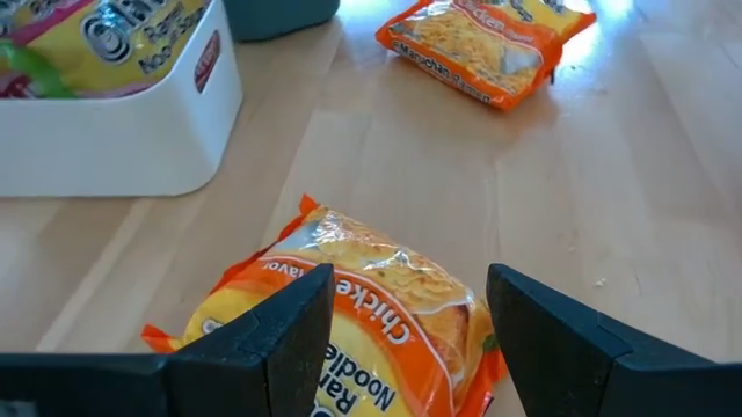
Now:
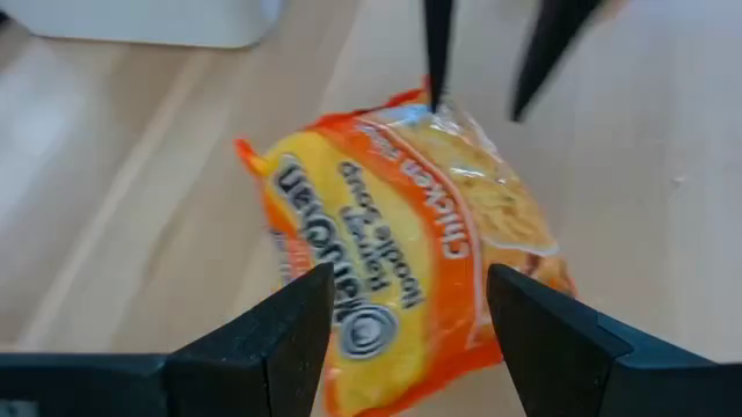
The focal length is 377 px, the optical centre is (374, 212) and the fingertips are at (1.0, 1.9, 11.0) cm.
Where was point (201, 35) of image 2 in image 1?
[140, 187]
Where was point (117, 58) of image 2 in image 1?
[56, 213]
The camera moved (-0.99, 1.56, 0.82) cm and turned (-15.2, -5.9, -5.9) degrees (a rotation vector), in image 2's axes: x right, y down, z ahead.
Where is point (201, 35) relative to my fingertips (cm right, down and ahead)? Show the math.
In image 1: (140, 187)
Lens distortion: small, but the shift is too small to rely on once the turn is undone
Depth by eye ≈ 22.8 cm
Right of the camera ≈ -10.6 cm
Down from the camera ≈ -10.9 cm
Offset = (right, down, depth) - fingertips = (-10.6, -10.9, 22.8) - (1.0, 1.9, 11.0) = (-11.6, -12.8, 11.8) cm
If I closed now, would that point be between the fingertips? no
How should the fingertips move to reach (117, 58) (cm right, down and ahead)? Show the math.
In image 1: (56, 213)
Lens distortion: small, but the shift is too small to rely on once the turn is undone
Depth by eye ≈ 24.5 cm
Right of the camera ≈ -16.9 cm
Down from the camera ≈ -10.2 cm
Offset = (right, down, depth) - fingertips = (-16.9, -10.2, 24.5) - (1.0, 1.9, 11.0) = (-17.9, -12.1, 13.5) cm
If I closed now, would that point be between the fingertips? no
